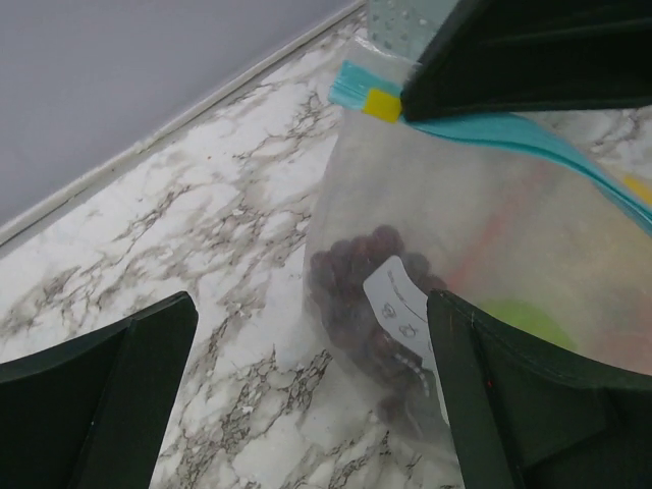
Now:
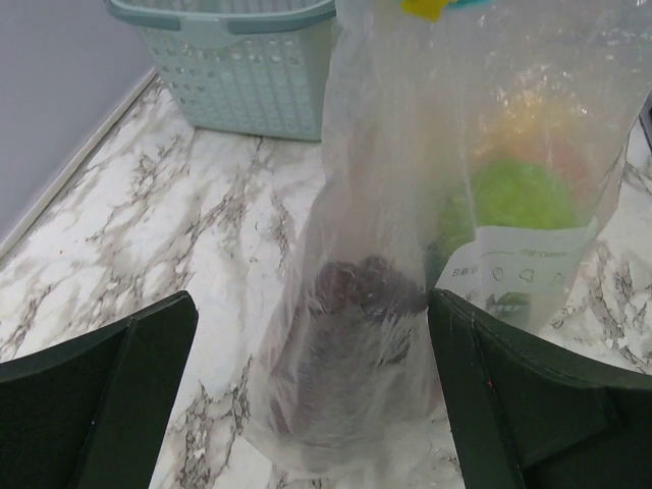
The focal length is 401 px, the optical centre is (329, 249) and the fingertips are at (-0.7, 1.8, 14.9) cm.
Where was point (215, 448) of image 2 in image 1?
[261, 413]
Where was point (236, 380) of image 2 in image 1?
[305, 363]
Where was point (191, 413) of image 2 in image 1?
[255, 369]
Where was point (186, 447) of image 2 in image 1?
[239, 398]
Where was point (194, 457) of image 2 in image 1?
[241, 410]
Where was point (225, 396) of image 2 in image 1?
[289, 372]
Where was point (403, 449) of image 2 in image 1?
out of view
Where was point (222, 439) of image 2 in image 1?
[270, 409]
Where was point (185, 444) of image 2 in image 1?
[239, 394]
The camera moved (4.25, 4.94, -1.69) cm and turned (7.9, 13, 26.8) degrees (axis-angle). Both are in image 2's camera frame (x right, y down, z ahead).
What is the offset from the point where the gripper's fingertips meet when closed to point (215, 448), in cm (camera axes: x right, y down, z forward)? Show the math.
In image 1: (261, 413)
Lens distortion: small
Without the rotation = (261, 413) rotated by (-7.9, -13, -26.8) degrees = (264, 527)
Parallax in y = 527 − 448 = 79 px
Pixels from centre = 527 − 249 = 278 px
Depth = (focal length × move down − pixels from centre × move ahead) / parallax = (401 × 4.94 − 278 × (-1.69)) / 79 = (1980.94 − (-469.82)) / 79 = 2450.76 / 79 = 31.0 cm
Right of the camera = (x − centre x) × depth / focal length = (215 − 329) × 31.0 / 401 = -8.8 cm
Down from the camera = (y − centre y) × depth / focal length = (448 − 249) × 31.0 / 401 = 15.4 cm
From the fingertips = (right, down, depth) − fingertips = (-8.8, 15.4, 31.0) − (-0.7, 1.8, 14.9) = (-8.1, 13.6, 16.1) cm
If I closed now, would that point be between the fingertips? no
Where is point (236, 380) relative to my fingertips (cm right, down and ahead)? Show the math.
In image 1: (305, 363)
Lens distortion: small
Without the rotation = (305, 363) rotated by (-7.9, -13, -26.8) degrees = (283, 448)
Parallax in y = 448 − 380 = 68 px
Pixels from centre = 448 − 249 = 199 px
Depth = (focal length × move down − pixels from centre × move ahead) / parallax = (401 × 4.94 − 199 × (-1.69)) / 68 = (1980.94 − (-336.31)) / 68 = 2317.25 / 68 = 34.1 cm
Right of the camera = (x − centre x) × depth / focal length = (236 − 329) × 34.1 / 401 = -7.9 cm
Down from the camera = (y − centre y) × depth / focal length = (380 − 249) × 34.1 / 401 = 11.1 cm
From the fingertips = (right, down, depth) − fingertips = (-7.9, 11.1, 34.1) − (-0.7, 1.8, 14.9) = (-7.2, 9.3, 19.2) cm
If I closed now, would that point be between the fingertips? no
